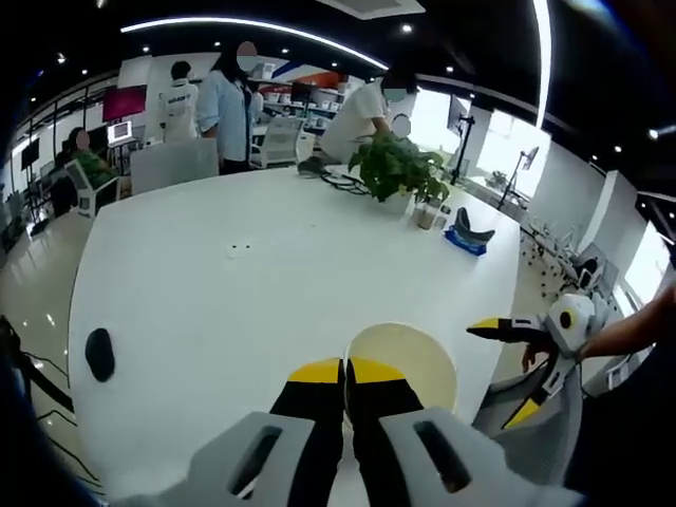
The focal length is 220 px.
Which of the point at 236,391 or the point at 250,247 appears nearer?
the point at 236,391

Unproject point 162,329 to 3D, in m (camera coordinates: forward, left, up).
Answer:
(0.277, 0.312, -0.130)

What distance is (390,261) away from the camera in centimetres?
58.6

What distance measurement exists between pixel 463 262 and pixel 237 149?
1.327 metres

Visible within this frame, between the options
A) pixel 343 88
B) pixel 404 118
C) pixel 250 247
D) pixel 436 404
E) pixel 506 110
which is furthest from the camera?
pixel 343 88

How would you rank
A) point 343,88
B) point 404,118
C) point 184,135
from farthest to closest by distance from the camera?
point 343,88
point 404,118
point 184,135

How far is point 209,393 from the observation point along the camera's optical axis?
0.745 feet

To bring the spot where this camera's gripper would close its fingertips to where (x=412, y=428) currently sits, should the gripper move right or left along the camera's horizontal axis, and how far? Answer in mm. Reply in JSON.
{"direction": "right", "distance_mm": 22}

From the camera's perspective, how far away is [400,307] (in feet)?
1.479

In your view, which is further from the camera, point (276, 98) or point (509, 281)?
point (276, 98)

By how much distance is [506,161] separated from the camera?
3854mm

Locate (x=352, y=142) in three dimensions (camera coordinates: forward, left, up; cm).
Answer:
(142.8, -6.7, 77.9)

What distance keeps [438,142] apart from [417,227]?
5.125 metres

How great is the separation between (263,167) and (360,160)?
1717mm

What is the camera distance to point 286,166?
230.7cm

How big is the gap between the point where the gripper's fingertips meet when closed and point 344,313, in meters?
0.295

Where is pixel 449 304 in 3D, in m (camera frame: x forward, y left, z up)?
(0.485, -0.256, -0.122)

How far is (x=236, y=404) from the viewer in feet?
0.752

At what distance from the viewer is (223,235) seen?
0.530 metres

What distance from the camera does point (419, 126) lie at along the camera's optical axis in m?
4.900

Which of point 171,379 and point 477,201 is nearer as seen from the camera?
point 171,379

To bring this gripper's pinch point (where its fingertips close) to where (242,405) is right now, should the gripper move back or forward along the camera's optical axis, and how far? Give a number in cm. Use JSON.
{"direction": "forward", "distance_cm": 10.6}

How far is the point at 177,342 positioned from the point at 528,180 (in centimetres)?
581.4

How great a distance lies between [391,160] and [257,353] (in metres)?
0.671

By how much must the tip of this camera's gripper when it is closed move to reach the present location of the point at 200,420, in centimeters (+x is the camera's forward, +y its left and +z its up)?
(6.4, 18.7, -17.2)

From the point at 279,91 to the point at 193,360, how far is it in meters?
5.694

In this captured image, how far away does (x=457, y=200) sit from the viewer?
4.551ft
